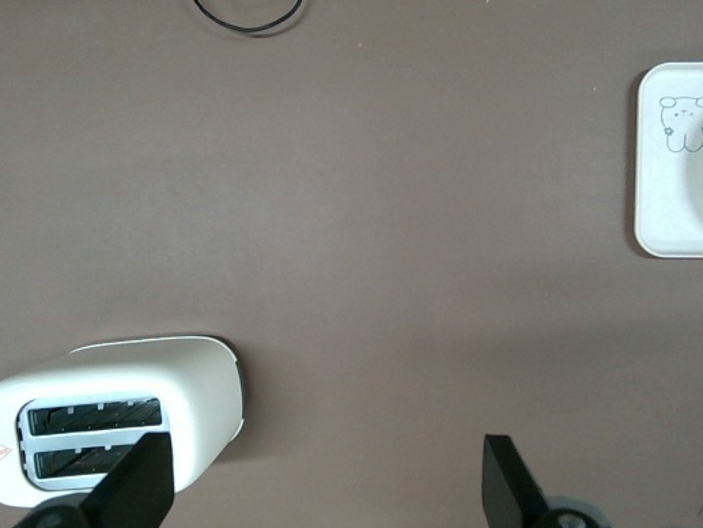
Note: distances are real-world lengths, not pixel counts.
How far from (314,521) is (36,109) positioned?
23.75 inches

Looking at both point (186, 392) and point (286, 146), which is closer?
point (186, 392)

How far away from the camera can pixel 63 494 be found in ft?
1.612

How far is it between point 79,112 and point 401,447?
0.559m

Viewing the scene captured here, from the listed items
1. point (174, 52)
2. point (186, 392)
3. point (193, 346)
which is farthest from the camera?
point (174, 52)

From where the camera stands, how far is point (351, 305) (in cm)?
62.6

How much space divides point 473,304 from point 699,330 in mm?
265

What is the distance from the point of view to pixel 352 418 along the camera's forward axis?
630 millimetres

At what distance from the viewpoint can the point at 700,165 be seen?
1.956 feet

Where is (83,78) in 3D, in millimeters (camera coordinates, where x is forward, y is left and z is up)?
(636, 322, 223)

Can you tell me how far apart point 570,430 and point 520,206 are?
0.892 ft

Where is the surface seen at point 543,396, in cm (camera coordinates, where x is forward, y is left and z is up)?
(61.6, -22.7, -15.7)

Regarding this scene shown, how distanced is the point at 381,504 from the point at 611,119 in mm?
529

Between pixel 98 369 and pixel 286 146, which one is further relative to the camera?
pixel 286 146

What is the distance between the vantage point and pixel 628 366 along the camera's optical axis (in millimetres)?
609

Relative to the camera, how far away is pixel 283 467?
0.637 meters

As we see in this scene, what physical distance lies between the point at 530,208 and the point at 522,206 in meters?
0.010

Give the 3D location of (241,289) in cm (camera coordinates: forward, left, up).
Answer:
(63.3, 13.1, -3.0)

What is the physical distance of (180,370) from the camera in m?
0.506

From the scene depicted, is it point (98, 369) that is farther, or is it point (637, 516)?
point (637, 516)

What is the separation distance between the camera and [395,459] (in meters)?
0.628

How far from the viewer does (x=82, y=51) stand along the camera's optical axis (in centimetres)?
63.5

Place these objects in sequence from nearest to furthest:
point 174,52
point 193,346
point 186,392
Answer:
point 186,392 → point 193,346 → point 174,52
